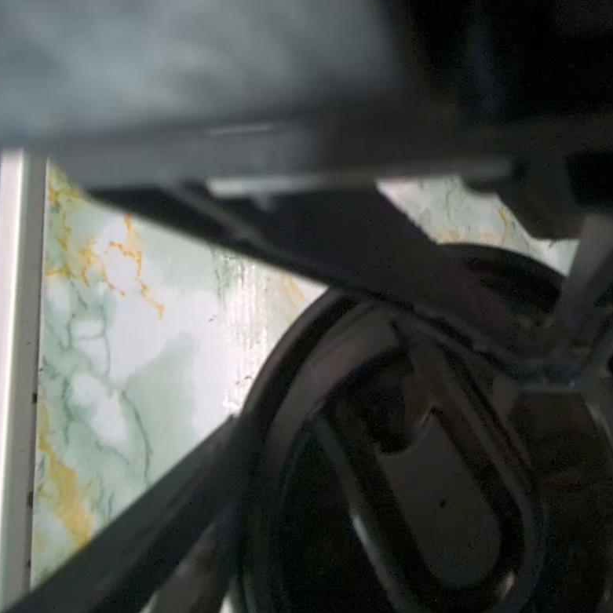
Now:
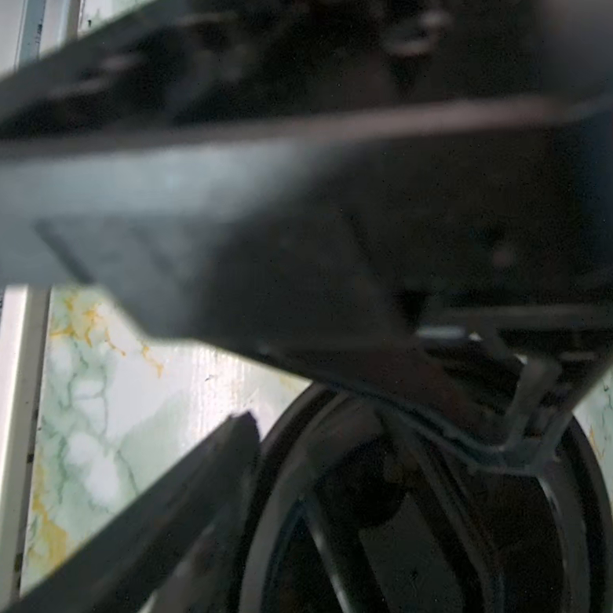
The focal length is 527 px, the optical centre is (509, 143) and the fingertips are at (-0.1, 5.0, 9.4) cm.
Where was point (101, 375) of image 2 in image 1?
[101, 316]
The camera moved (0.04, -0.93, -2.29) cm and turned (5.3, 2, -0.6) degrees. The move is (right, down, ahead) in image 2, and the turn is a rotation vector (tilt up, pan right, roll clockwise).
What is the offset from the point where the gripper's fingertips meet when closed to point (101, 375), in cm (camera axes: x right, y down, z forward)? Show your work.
Match in image 1: (101, 316)
Lens distortion: small
Without the rotation = (101, 316) rotated by (-5.3, -2, 0.6) degrees = (53, 373)
Shift in x = 53 - 101 = -48 px
Pixels from centre = 53 - 509 = -456 px
Depth = (focal length × move right - pixels from centre × move ahead) / shift = (527 × 0.04 - (-456) × (-2.29)) / (-48) = (21.08 - 1044.24) / (-48) = -1023.16 / (-48) = 21.3 cm
Right of the camera ≈ -16.7 cm
Down from the camera ≈ 8.8 cm
From the fingertips = (right, down, depth) - fingertips = (-16.7, 8.8, 21.3) - (-0.1, 5.0, 9.4) = (-16.6, 3.8, 11.9) cm
If I closed now, would that point be between the fingertips? no
